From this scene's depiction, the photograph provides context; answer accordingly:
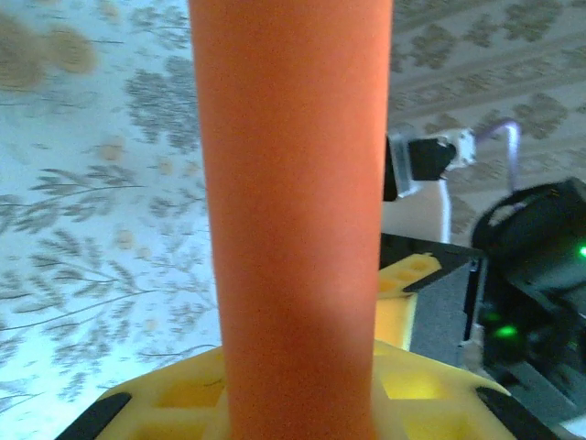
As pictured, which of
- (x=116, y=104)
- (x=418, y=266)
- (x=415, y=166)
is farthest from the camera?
(x=116, y=104)

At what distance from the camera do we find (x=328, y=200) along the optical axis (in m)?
0.044

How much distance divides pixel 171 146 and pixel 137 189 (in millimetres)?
52

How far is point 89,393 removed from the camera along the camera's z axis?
8.91 inches

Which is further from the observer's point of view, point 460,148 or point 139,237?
point 139,237

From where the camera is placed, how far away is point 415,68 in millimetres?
587

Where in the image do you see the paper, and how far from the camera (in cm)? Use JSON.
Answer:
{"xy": [293, 182], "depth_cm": 4.2}

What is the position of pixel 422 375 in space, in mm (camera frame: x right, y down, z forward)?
(25, 31, 71)

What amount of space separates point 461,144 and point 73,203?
0.787ft

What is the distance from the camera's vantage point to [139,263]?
0.265 m

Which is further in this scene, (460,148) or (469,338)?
(460,148)

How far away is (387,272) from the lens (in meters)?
0.151

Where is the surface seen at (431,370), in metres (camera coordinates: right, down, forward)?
(0.027, 0.030, 0.070)

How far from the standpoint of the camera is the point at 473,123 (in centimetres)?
56.9

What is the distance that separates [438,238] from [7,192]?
24.3 centimetres

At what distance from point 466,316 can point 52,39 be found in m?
0.285

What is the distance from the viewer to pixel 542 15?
19.41 inches

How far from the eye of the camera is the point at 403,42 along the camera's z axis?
58.5 cm
